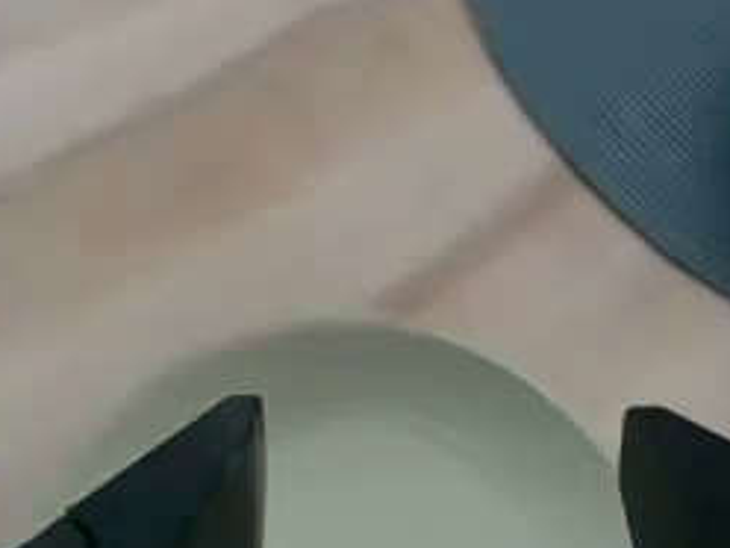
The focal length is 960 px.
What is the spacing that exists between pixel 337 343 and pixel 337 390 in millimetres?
15

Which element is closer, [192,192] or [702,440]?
[702,440]

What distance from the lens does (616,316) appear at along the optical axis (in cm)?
35.6

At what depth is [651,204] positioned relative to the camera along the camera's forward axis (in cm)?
38.5

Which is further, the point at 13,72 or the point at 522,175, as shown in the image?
the point at 522,175

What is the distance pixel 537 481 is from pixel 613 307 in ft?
0.279

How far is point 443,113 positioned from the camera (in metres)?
0.368

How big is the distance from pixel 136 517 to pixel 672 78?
15.52 inches

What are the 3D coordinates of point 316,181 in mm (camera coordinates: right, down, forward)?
(-17, -32, 335)

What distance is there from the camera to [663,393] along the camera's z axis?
13.74 inches

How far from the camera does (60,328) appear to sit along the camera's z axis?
28.1cm

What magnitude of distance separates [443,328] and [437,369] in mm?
32

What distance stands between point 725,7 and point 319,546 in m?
0.333

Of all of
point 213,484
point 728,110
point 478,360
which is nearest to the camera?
point 213,484

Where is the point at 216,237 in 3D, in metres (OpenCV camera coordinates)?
(-0.048, -0.012, 0.311)

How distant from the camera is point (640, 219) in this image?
0.379 meters

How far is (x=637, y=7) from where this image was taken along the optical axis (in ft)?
1.419

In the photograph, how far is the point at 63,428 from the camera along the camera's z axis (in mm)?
269

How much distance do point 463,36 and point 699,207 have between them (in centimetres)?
12.0

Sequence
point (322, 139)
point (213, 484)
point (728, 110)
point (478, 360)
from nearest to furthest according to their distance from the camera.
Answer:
1. point (213, 484)
2. point (478, 360)
3. point (322, 139)
4. point (728, 110)

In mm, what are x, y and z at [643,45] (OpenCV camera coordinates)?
(124, -102, 423)

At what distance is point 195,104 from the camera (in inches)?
13.00

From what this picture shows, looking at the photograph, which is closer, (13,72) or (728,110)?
(13,72)
